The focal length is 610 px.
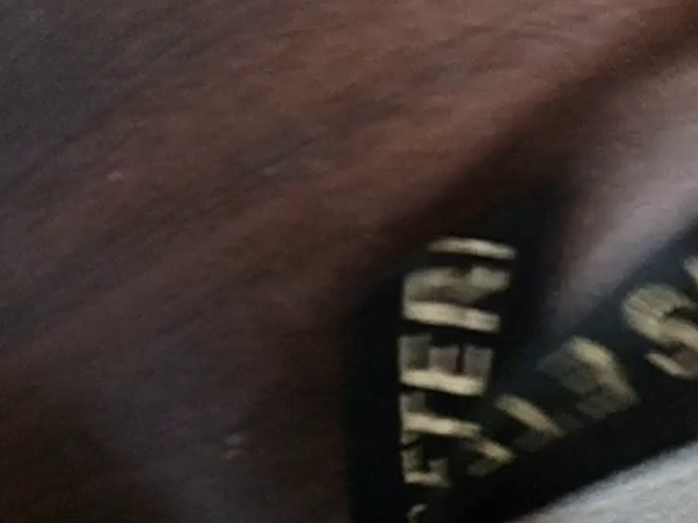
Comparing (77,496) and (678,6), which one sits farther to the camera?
(77,496)

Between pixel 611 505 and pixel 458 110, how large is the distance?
0.07 meters

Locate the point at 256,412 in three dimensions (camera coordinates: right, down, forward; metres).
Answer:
(-0.014, 0.022, 0.087)

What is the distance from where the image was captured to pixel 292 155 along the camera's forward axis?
0.261ft

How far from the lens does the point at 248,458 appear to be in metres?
0.09

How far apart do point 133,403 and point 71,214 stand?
0.098ft

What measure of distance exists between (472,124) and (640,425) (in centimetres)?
5.1

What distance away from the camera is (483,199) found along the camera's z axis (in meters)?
0.08

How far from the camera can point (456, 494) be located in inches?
3.43

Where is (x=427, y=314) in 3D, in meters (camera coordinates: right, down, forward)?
(0.011, 0.007, 0.082)

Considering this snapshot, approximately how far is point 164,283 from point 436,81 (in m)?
0.05

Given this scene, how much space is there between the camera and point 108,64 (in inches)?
3.12

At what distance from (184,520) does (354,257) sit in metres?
0.05

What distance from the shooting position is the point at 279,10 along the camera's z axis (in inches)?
3.00

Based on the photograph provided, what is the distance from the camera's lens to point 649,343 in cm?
8.0

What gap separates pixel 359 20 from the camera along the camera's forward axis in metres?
0.08

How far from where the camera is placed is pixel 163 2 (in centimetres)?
7.7

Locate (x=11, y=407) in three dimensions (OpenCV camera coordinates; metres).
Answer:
(-0.057, 0.023, 0.091)

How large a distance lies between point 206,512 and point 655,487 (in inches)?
2.85
